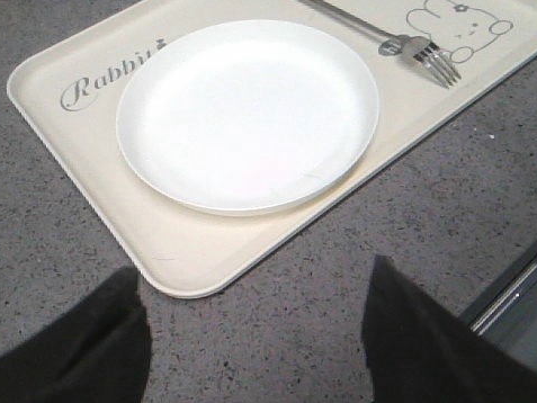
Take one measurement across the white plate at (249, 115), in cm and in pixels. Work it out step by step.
Actual span ≈ 18.1 cm
Edges: (117, 117), (377, 117)
Span in the image = 377 − 117 = 260 px
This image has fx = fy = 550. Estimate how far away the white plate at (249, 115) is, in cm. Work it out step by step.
Depth = focal length × actual span / span in the image = 550 × 18.1 / 260 = 38.3 cm
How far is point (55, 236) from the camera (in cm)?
35.6
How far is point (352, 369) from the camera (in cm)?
29.0
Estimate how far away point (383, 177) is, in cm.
36.3
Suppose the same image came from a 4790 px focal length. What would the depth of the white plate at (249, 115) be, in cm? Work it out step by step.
Depth = focal length × actual span / span in the image = 4790 × 18.1 / 260 = 333.5 cm
